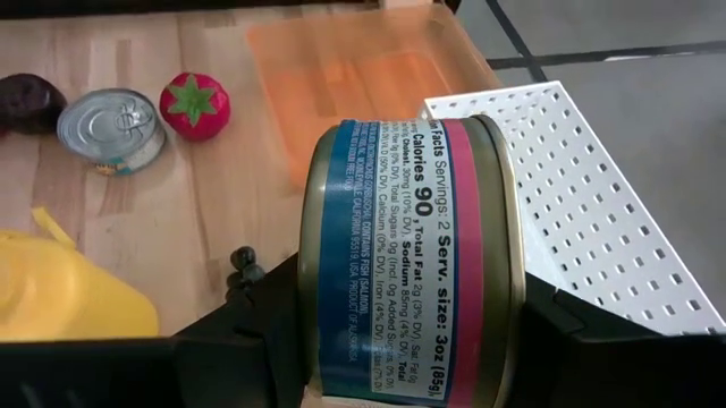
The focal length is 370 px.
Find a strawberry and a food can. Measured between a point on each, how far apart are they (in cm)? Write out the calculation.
Strawberry: pixel (195, 98), depth: about 35.0 cm
Food can: pixel (111, 132), depth: about 34.9 cm
Difference in the image plane: about 8.7 cm
Depth difference = 35.0 - 34.9 = 0.1 cm
Distance = sqrt(difference in the image plane^2 + depth difference^2) = sqrt(8.7^2 + 0.1^2) = 8.7 cm
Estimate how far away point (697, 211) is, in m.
1.604
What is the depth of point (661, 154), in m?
1.731
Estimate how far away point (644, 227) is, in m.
0.291
